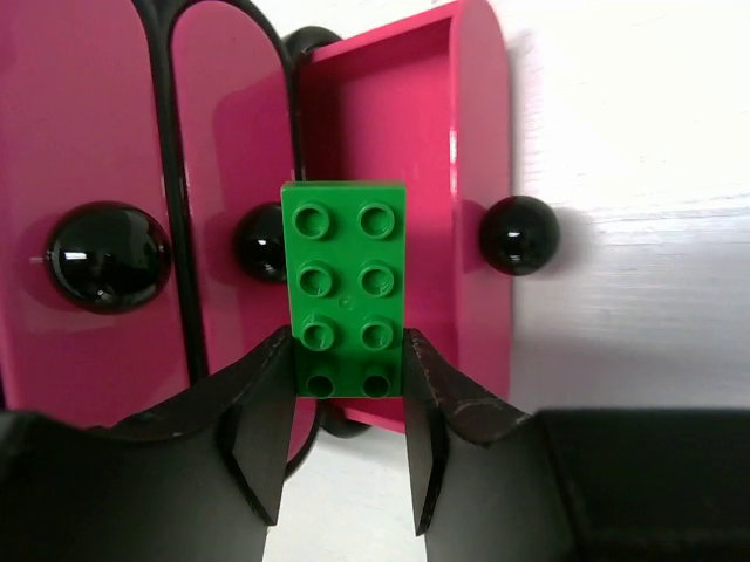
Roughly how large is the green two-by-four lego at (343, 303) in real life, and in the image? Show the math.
Actual size: about 6.2 cm
Edge pixels: (343, 182), (343, 397)
Apparent size = 397 - 182 = 215 px
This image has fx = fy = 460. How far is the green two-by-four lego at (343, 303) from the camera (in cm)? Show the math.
Distance from the camera = focal length * actual size / apparent size = 460 * 6.2 / 215 = 13.3 cm
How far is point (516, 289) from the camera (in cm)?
21.1
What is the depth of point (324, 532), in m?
0.313
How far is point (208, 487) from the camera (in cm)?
6.8
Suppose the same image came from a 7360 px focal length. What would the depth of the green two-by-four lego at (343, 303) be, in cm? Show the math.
Distance from the camera = focal length * actual size / apparent size = 7360 * 6.2 / 215 = 212.2 cm
